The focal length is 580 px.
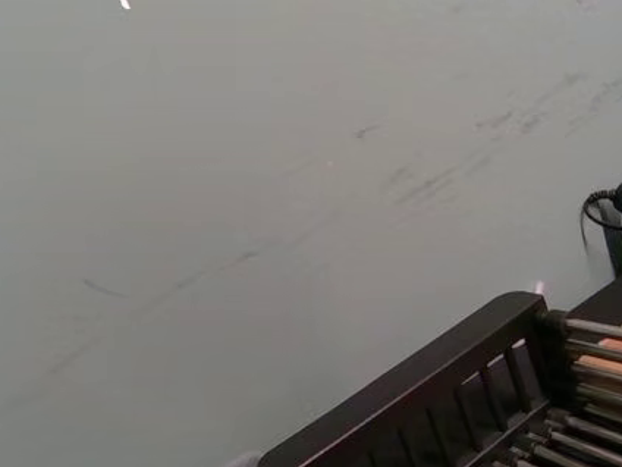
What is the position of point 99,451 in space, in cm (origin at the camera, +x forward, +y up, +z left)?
(42.8, -16.6, 16.2)

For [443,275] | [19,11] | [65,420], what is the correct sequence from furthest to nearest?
[443,275] → [65,420] → [19,11]

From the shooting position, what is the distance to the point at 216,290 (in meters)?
0.432

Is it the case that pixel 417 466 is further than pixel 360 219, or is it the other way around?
pixel 360 219

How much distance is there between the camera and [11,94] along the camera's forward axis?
1.121 ft

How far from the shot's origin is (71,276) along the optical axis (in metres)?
0.388

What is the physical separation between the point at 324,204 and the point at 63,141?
0.193 metres

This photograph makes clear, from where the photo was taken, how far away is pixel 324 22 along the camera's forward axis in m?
0.408

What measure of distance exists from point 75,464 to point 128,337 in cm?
11.0

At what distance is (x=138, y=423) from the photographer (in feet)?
1.429

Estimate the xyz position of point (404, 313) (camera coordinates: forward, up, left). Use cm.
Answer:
(51.5, -7.1, -8.1)

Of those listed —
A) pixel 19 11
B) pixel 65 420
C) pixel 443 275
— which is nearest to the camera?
pixel 19 11

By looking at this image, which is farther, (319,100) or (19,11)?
(319,100)

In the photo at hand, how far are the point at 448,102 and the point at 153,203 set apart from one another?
0.249 metres

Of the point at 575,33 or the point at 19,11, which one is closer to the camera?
the point at 19,11

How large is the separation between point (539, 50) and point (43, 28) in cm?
39.3

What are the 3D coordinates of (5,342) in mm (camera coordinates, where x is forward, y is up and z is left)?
(385, -75, 210)

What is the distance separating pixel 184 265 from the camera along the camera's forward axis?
416 millimetres

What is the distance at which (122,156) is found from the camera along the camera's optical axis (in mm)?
378

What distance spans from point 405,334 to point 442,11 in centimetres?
26.8

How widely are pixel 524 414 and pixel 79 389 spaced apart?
0.319 meters

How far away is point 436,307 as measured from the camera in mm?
531

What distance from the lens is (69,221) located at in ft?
1.236
